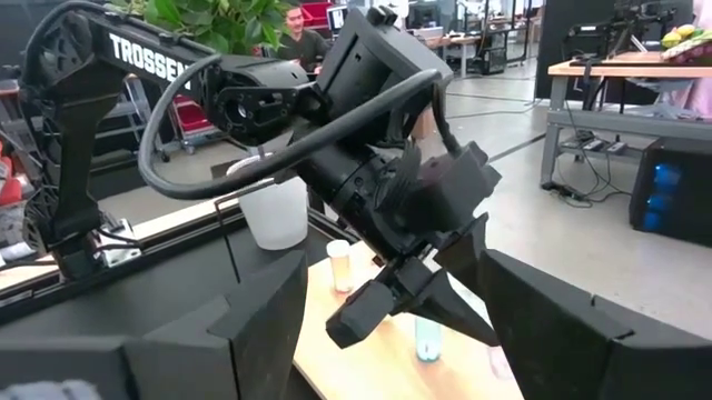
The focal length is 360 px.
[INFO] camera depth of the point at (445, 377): 320 mm.
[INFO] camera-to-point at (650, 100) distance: 2842 mm.
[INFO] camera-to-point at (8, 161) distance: 2417 mm.
